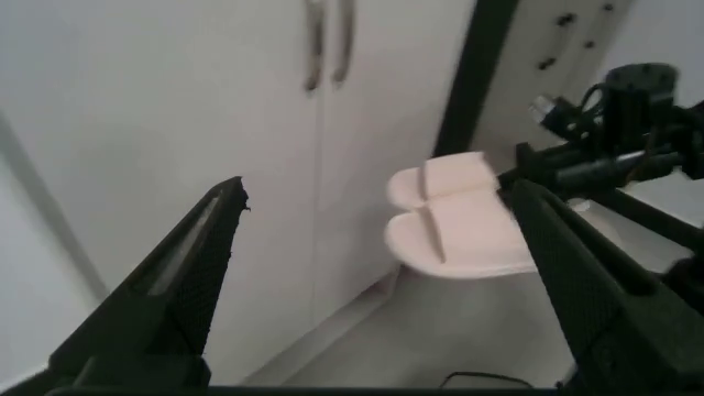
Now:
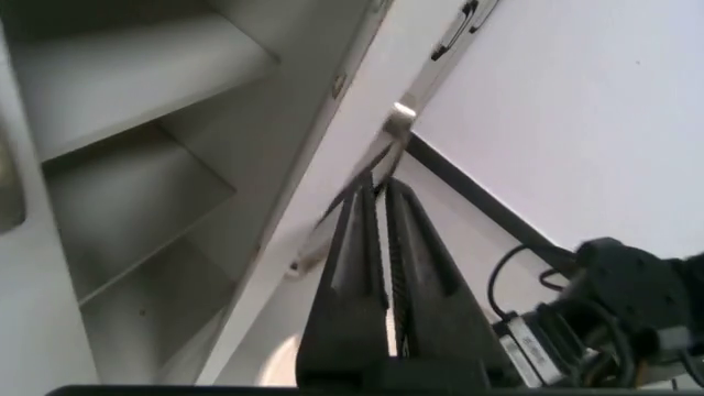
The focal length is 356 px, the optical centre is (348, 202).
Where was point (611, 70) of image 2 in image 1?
out of view
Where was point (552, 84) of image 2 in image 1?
out of view
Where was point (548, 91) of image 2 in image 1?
out of view
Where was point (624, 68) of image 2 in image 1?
out of view
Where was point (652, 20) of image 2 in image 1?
out of view
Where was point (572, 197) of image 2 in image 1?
out of view
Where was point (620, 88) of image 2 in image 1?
out of view
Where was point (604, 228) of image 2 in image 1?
out of view
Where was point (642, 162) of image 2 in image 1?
out of view
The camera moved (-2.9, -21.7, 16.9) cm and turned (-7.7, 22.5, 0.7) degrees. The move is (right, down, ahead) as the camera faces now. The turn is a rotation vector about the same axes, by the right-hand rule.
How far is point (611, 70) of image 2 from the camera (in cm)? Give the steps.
Match in image 1: out of view, so can't triangulate
Depth ≈ 102.8 cm
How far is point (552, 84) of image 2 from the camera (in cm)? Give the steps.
Match in image 1: out of view, so can't triangulate
Depth ≈ 111.4 cm
